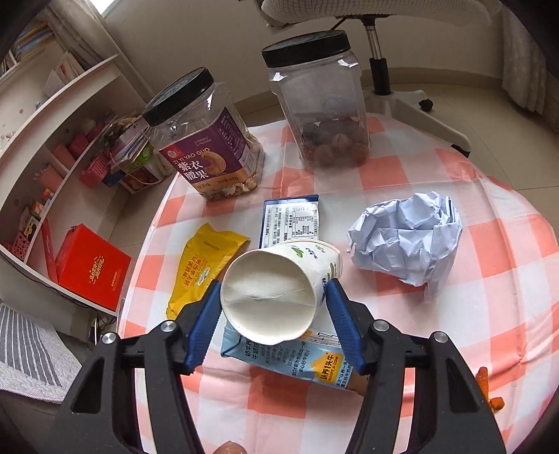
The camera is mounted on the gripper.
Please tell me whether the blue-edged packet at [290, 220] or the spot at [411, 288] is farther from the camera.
Probably the blue-edged packet at [290, 220].
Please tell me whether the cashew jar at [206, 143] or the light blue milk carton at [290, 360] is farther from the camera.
Probably the cashew jar.
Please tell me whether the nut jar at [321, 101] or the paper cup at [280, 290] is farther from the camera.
Probably the nut jar.
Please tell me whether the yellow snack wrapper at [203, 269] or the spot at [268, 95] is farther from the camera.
Probably the spot at [268, 95].
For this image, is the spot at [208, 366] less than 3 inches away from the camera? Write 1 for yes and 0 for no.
0
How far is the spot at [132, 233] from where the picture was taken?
The camera is 89.8 centimetres from the spot at [132, 233].
